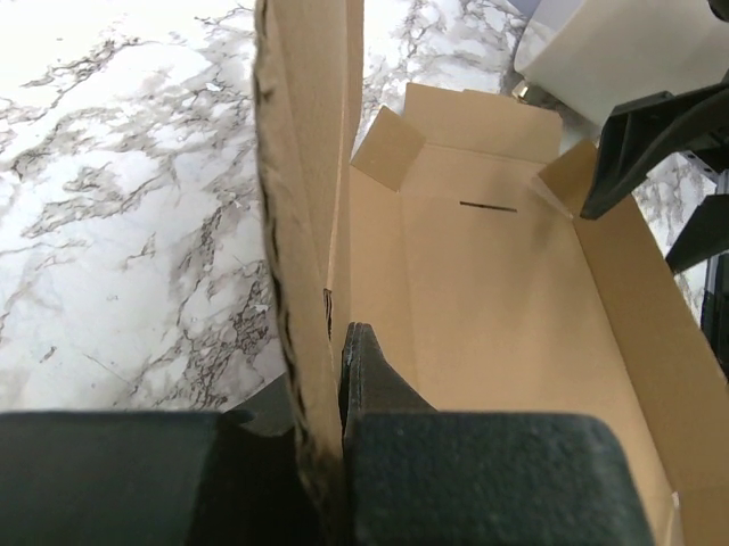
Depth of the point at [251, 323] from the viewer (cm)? ~31.1 centimetres
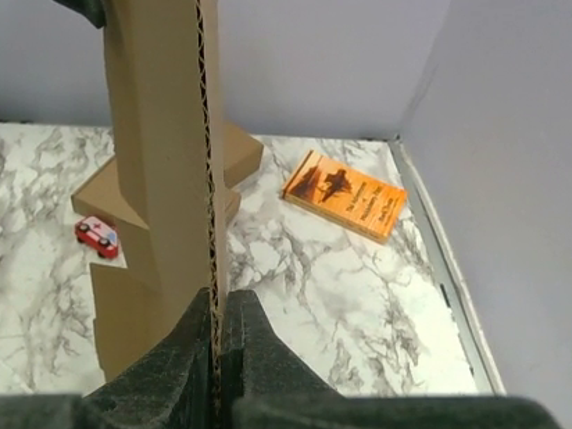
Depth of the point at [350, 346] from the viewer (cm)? ~69.7 centimetres
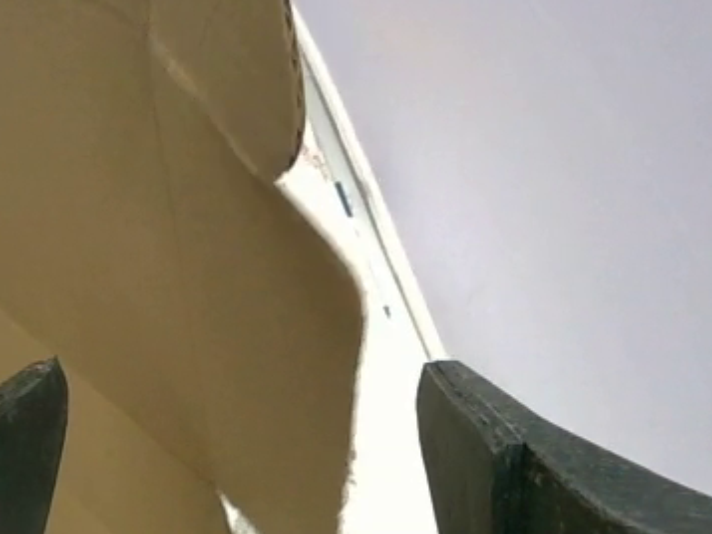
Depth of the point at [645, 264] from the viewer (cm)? ~45.8 centimetres
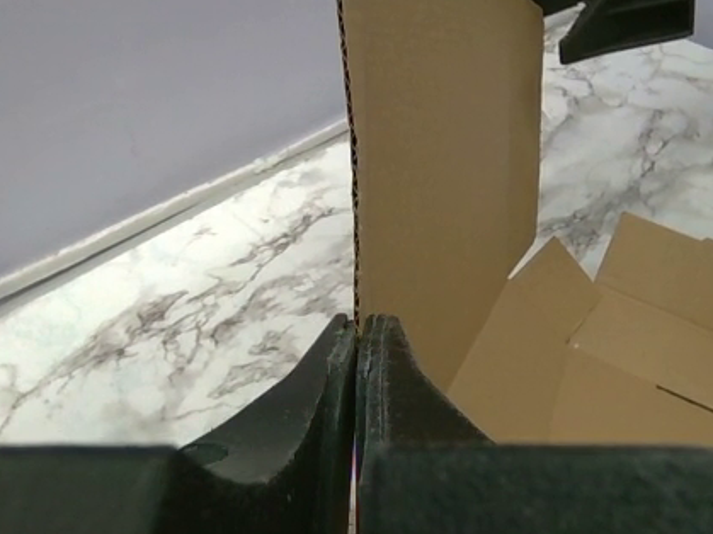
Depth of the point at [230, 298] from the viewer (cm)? ~50.6 centimetres
